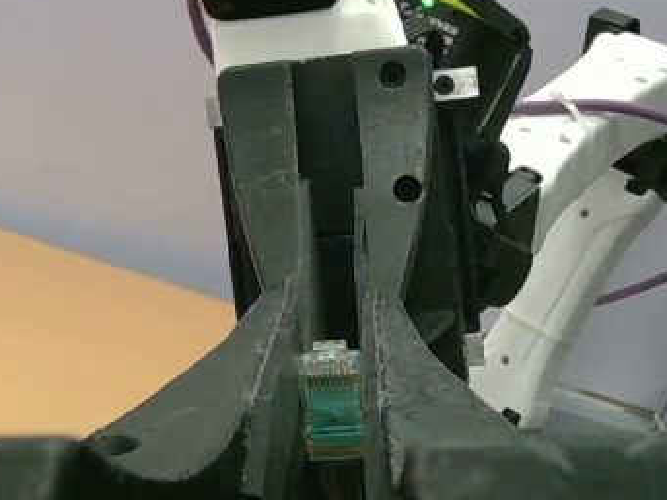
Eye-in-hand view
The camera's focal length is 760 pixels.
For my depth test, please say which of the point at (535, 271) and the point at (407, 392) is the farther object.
the point at (535, 271)

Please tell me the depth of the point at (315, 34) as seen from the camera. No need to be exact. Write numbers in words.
twenty-two centimetres

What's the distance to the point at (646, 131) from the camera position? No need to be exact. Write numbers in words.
forty-six centimetres

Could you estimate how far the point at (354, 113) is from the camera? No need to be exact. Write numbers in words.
twenty centimetres

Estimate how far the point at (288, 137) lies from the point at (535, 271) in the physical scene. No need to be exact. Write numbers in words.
thirty-seven centimetres

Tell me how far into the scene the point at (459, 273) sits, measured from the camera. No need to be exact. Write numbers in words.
twenty-one centimetres

